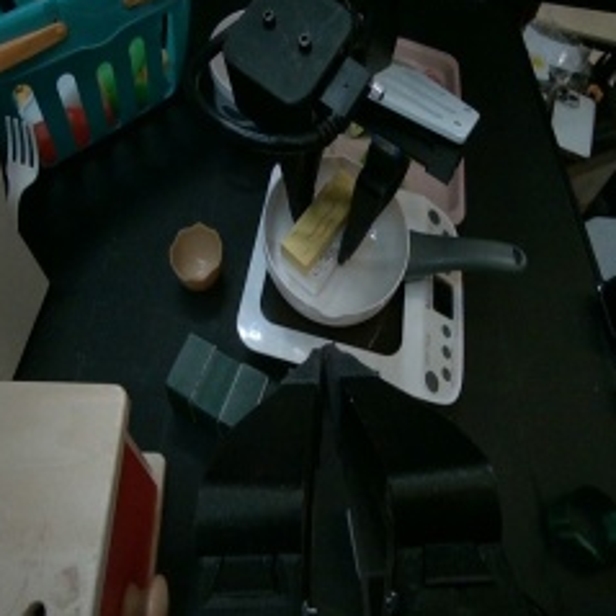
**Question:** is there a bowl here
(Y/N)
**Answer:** Y.

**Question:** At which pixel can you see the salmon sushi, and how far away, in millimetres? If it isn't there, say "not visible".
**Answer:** not visible

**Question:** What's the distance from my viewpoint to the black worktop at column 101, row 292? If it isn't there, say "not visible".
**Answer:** Approx. 351 millimetres.

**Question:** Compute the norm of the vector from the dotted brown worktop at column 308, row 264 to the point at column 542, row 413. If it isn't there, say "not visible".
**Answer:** not visible

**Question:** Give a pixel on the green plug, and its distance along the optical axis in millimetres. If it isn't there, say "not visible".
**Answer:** not visible

